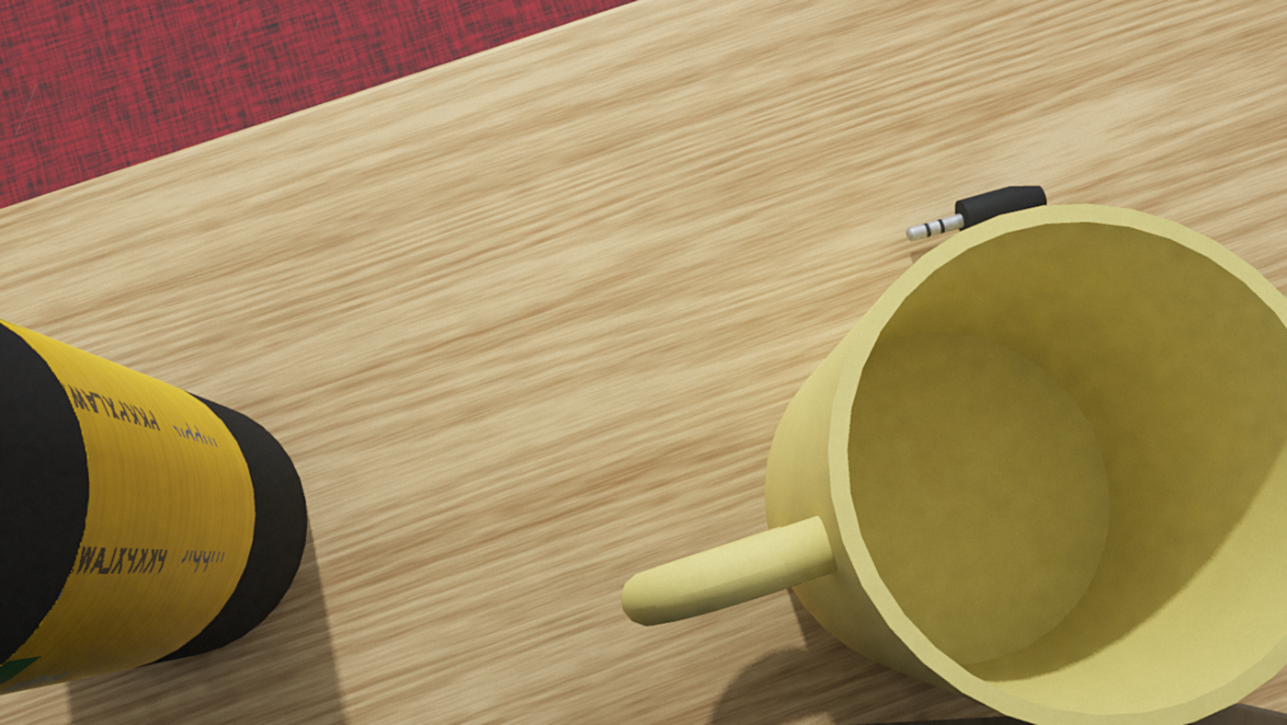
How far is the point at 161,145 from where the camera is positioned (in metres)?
1.149

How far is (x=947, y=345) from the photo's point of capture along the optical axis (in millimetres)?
289

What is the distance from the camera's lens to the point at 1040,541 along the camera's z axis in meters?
0.281

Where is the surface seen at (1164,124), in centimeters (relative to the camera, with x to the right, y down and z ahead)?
(13.0, -5.9, 30.3)

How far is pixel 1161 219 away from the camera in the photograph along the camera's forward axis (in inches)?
7.74

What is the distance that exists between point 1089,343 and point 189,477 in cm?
18.1

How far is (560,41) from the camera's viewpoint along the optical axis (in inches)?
12.04

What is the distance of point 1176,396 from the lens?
239 mm

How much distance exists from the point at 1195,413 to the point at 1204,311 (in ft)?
0.103

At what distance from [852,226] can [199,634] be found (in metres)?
0.175

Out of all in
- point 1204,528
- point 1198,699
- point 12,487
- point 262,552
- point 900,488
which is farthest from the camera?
point 900,488

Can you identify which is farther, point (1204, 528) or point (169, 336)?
point (169, 336)

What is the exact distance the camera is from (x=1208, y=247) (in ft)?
0.643

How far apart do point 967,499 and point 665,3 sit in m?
0.144

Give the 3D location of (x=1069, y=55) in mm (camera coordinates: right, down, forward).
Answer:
(107, -77, 306)

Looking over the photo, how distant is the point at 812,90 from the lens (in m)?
0.304

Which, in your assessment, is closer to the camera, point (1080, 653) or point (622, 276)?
point (1080, 653)
